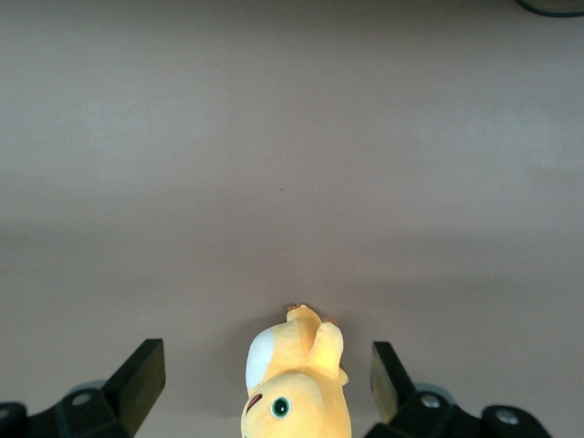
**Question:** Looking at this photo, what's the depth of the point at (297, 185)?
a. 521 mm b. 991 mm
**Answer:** a

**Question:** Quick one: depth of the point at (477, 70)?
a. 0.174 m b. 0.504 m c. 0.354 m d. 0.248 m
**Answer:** b

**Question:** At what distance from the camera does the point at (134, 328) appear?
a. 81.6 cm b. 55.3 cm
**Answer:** b

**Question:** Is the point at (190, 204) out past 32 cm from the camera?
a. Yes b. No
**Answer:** a

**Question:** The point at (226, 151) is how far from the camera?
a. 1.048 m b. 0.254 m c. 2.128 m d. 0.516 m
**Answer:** d

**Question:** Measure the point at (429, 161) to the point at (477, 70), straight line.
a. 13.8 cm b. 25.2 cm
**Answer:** a

